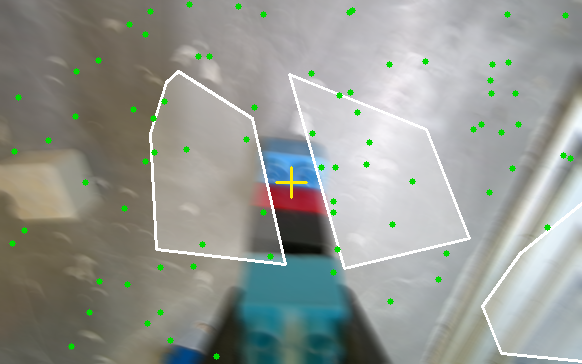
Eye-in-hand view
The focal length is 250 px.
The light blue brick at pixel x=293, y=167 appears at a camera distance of 123 mm.
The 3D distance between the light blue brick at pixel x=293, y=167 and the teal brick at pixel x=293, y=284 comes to 57 mm.
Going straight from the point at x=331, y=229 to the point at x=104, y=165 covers 141 mm.
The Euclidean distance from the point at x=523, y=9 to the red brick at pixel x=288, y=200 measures 132 mm.
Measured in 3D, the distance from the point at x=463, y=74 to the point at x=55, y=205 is 222 mm.
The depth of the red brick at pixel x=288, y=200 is 119 mm.
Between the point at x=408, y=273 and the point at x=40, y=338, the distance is 298 mm.
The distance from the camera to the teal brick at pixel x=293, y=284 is 79 mm.
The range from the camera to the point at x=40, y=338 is 218 mm.
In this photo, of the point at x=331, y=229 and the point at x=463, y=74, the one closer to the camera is the point at x=463, y=74.
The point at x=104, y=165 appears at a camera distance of 146 mm.
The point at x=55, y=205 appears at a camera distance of 136 mm.
